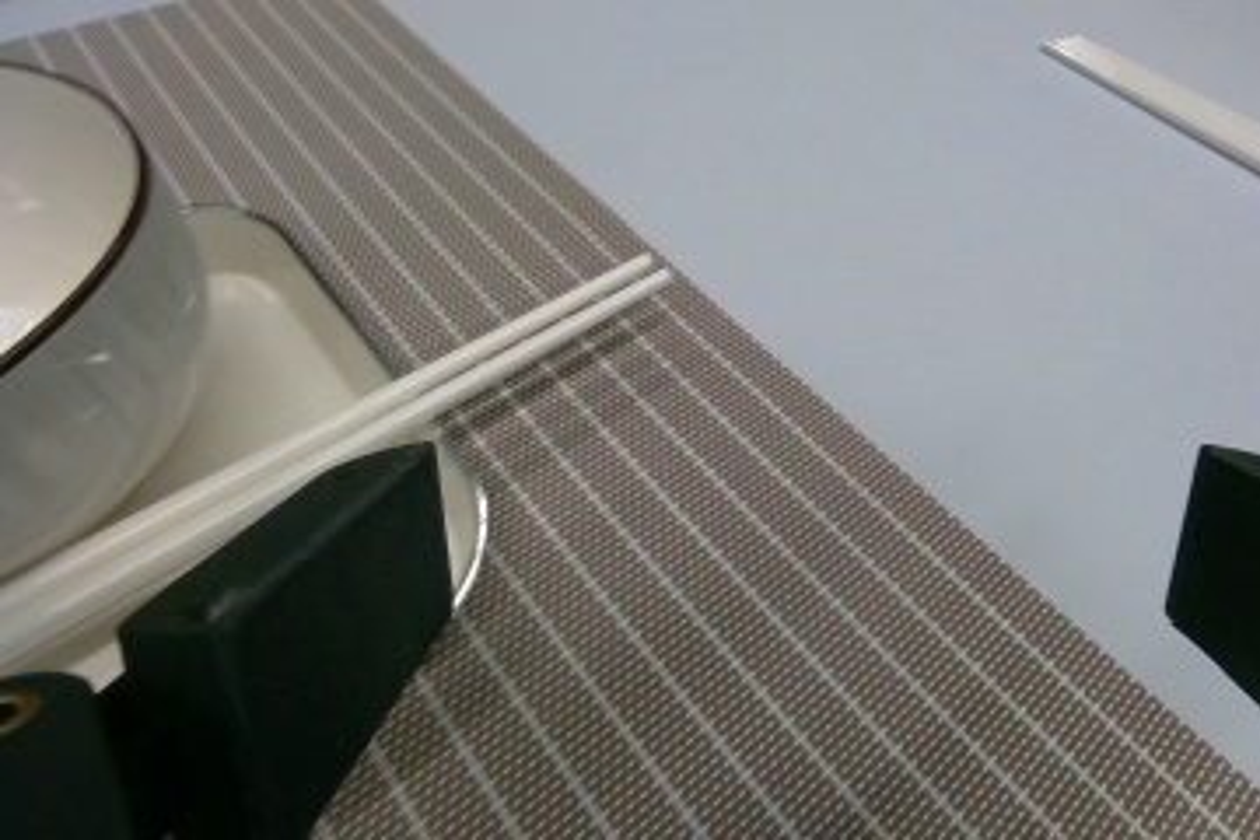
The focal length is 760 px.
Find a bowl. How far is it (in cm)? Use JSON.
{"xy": [71, 330], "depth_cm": 11.6}
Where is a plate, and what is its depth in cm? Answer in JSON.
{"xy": [285, 348], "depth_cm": 19.5}
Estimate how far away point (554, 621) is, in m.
0.160
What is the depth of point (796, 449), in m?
0.191
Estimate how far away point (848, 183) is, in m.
0.258
